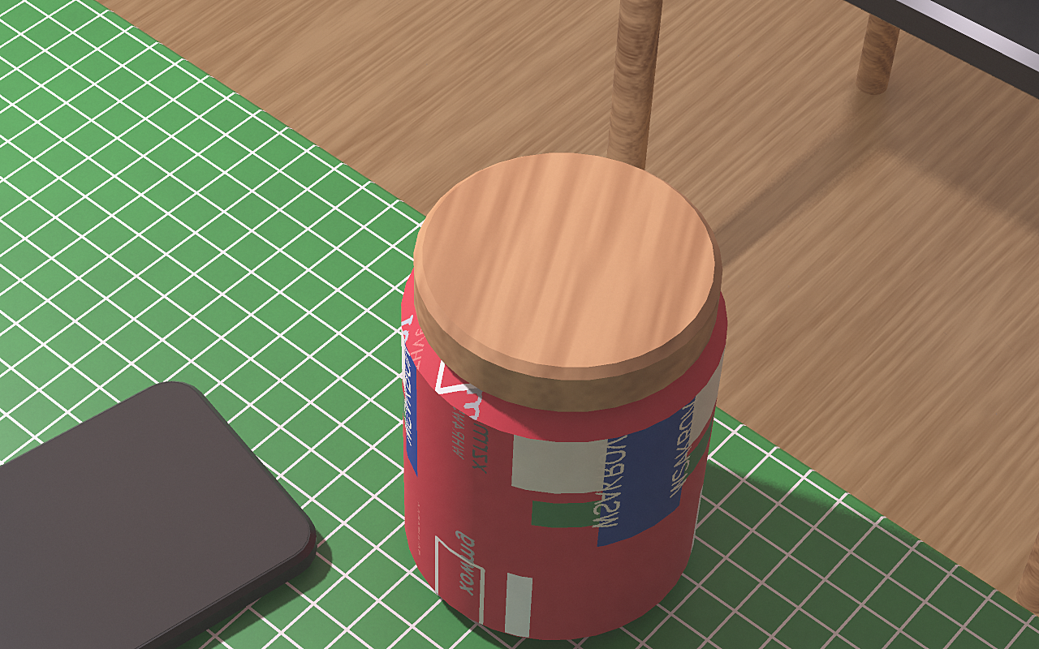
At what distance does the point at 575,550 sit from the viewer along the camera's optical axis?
1.634 feet

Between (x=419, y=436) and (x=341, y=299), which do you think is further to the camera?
(x=341, y=299)

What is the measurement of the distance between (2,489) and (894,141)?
1337 millimetres

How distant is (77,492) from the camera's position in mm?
550

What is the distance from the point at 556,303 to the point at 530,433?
29 mm

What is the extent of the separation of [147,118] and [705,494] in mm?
219

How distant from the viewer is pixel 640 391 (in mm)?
464

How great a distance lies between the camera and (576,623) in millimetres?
522

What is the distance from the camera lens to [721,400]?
5.242 feet

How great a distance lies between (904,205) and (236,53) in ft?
1.943

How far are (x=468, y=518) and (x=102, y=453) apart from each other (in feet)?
0.380

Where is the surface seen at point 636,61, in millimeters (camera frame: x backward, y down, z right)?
(-1405, -176, 79)

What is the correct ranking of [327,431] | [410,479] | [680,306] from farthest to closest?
[327,431], [410,479], [680,306]

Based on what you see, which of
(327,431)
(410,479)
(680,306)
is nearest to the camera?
(680,306)

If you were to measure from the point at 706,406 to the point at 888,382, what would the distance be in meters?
1.152

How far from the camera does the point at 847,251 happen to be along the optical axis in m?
1.705

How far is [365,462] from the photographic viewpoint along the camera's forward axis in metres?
0.570

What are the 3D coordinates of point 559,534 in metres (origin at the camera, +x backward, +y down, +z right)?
(-0.493, 0.049, 0.009)

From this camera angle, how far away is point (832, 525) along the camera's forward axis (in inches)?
22.07

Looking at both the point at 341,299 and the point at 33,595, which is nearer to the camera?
the point at 33,595

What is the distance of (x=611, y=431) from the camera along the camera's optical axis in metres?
0.467

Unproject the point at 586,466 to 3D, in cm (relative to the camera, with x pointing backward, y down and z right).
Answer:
(-47.3, 3.2, 1.5)
